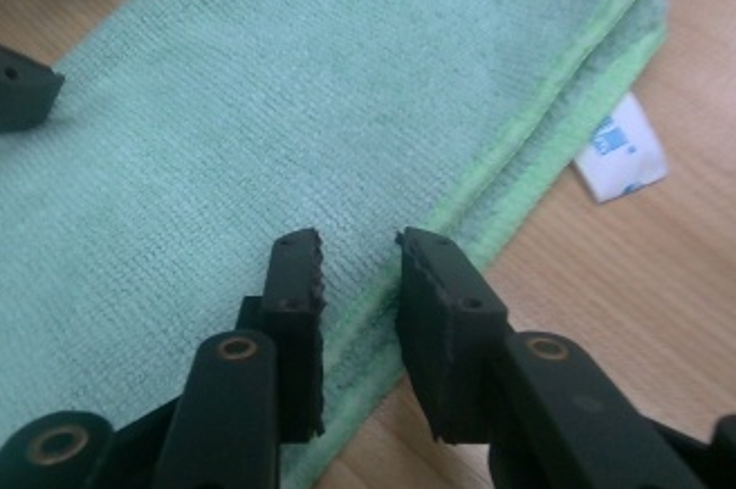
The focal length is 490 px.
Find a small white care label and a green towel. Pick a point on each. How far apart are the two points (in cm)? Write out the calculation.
Small white care label: at (620, 162), depth ~ 12.4 cm
Green towel: at (360, 106), depth ~ 12.0 cm
Difference in the image plane ~ 6.9 cm
Depth difference = 12.4 - 12.0 = 0.4 cm
Total distance = sqrt(difference in the image plane**2 + depth difference**2) = sqrt(6.9**2 + 0.4**2) = 6.9 cm
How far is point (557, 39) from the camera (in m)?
0.131
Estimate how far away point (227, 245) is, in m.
0.104
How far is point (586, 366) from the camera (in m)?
0.063
